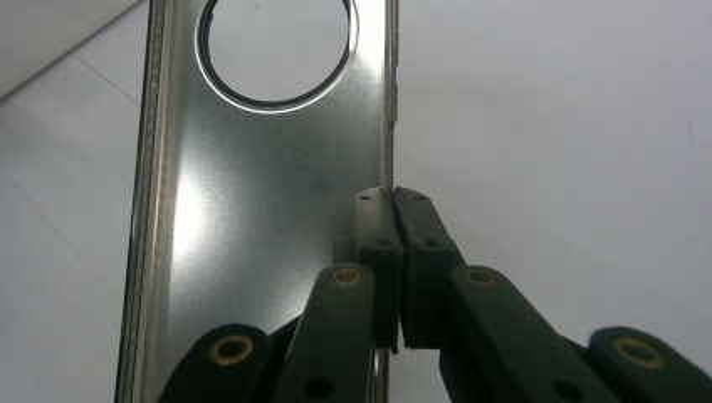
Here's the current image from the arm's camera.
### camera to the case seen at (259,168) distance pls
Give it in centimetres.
10.0

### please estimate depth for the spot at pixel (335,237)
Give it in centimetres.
9.8

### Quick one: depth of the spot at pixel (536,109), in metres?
0.219

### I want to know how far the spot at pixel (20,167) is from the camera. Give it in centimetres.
24.7

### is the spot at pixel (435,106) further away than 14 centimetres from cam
yes

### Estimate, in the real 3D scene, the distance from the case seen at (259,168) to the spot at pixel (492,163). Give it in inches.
5.9

